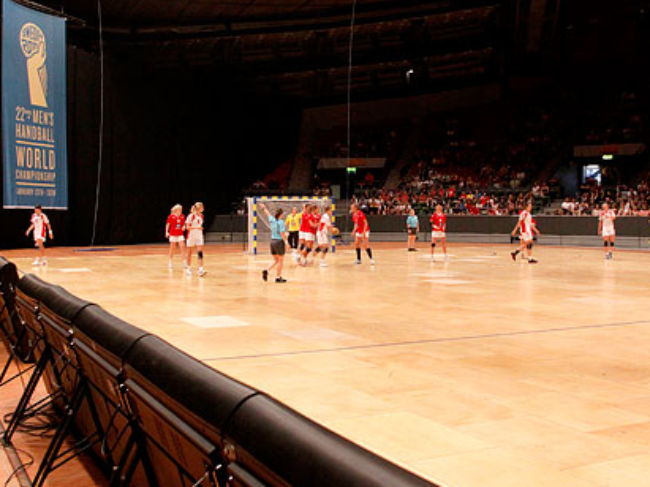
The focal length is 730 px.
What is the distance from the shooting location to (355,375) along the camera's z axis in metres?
7.07

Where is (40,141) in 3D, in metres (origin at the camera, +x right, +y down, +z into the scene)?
(-9.60, -3.47, 25.28)

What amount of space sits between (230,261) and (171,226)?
484 cm

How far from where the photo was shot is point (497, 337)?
9.21 meters

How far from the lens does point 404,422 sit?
547cm

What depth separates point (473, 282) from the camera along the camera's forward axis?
54.9ft

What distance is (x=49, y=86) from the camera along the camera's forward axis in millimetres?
25609

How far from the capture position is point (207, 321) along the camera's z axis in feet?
34.7

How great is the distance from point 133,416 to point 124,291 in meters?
11.7

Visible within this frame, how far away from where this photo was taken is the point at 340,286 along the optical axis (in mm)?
15745

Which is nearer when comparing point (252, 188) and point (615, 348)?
point (615, 348)

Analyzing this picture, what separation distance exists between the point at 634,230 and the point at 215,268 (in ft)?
64.1

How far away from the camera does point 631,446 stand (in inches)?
193

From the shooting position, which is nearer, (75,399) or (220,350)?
(75,399)

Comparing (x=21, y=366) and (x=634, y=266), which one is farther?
(x=634, y=266)

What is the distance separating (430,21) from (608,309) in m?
34.1

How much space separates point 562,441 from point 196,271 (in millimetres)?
15821

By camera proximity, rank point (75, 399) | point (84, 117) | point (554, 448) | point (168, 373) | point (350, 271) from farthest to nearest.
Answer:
point (84, 117)
point (350, 271)
point (554, 448)
point (75, 399)
point (168, 373)

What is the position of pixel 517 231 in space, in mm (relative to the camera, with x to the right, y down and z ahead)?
(6391, -394, 23980)

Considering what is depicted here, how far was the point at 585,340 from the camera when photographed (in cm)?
893

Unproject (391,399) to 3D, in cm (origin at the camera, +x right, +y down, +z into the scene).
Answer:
(56, 130, 619)

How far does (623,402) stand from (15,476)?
4.57 metres

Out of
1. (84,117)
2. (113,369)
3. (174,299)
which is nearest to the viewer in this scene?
(113,369)
